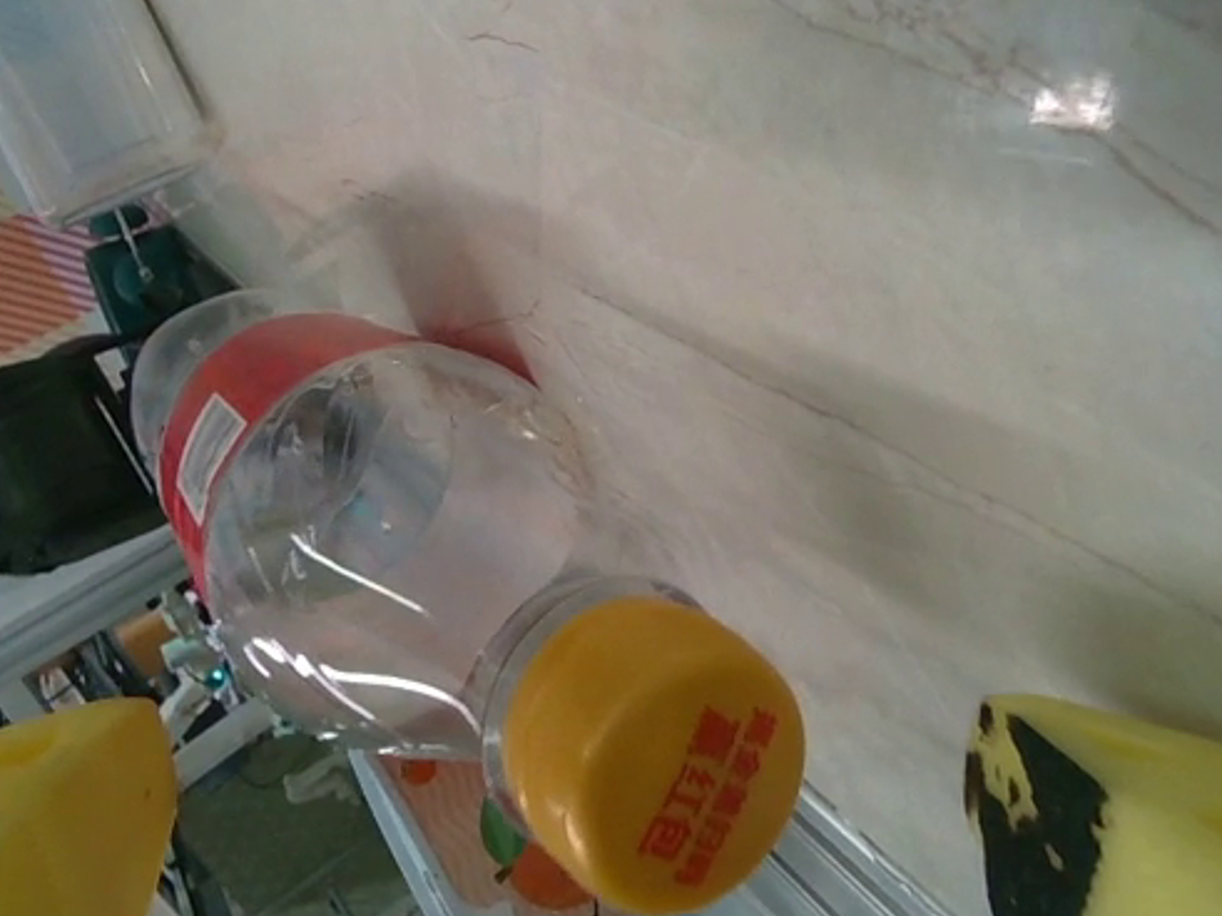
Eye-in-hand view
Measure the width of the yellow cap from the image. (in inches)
around 1.2 inches
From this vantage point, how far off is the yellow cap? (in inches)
around 3.7 inches
